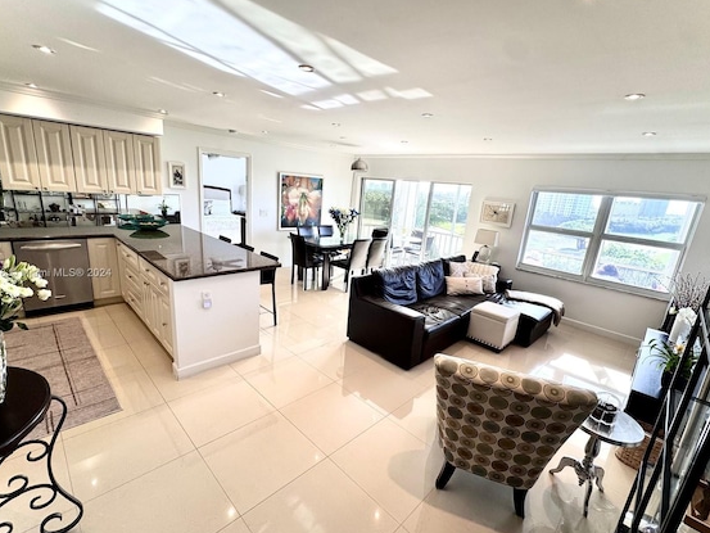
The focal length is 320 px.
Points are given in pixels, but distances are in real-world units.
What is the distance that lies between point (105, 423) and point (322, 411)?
5.12 ft

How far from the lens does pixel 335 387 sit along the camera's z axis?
2.90 meters

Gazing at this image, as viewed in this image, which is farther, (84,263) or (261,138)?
(261,138)

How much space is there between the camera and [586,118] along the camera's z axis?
2751 millimetres

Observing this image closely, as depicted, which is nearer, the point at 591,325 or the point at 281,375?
the point at 281,375

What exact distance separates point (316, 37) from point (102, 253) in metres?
3.95

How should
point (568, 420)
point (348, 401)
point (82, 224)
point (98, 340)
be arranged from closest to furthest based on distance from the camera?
point (568, 420)
point (348, 401)
point (98, 340)
point (82, 224)

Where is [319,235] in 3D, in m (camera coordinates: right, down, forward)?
(-0.71, -0.60, 6.43)

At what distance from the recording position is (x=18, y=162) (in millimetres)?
3568

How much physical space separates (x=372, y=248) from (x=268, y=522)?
455 centimetres

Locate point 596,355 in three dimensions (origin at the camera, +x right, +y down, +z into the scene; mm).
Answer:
(3022, 1115, 3941)

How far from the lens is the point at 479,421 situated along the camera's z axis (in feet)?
5.55

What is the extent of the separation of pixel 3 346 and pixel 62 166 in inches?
142

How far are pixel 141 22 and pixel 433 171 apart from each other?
18.0 ft

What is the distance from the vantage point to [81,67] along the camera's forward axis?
8.24 ft

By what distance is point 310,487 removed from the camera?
6.25 feet

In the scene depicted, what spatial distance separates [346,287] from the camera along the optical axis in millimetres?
5854

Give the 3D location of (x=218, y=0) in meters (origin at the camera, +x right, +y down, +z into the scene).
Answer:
(-0.60, -1.17, 1.45)

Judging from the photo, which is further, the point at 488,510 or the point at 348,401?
the point at 348,401

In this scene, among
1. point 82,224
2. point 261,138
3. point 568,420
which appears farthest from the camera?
point 261,138

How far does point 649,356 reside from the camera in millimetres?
2915

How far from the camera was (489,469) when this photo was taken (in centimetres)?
180

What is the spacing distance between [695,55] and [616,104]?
0.85 metres
